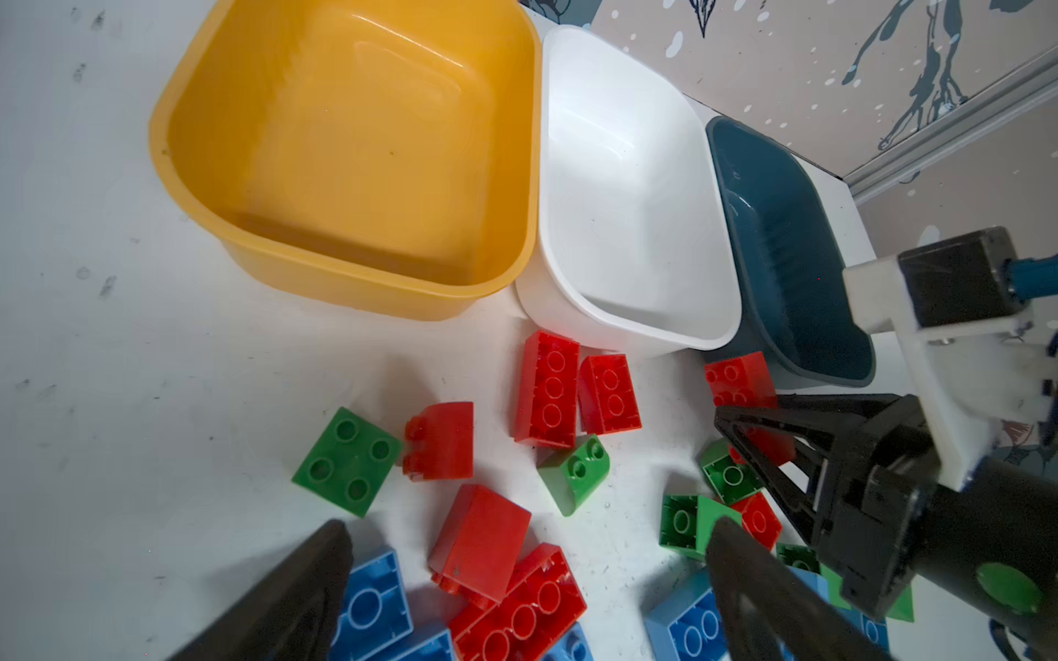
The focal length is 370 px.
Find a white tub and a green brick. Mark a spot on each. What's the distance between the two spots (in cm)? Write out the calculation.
White tub: at (630, 281), depth ≈ 31.7 cm
Green brick: at (343, 471), depth ≈ 15.2 cm
Offset in the image plane ≈ 18.6 cm
Depth offset = 31.7 − 15.2 = 16.5 cm
Straight-line distance = √(offset in the image plane² + depth offset²) = √(18.6² + 16.5²) = 24.9 cm
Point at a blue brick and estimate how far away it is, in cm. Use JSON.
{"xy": [372, 621], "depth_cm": 15.3}
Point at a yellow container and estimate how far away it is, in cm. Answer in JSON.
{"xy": [347, 120], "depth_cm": 25.0}
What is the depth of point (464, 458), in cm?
16.7
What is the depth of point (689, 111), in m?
0.34
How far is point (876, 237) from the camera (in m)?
0.64
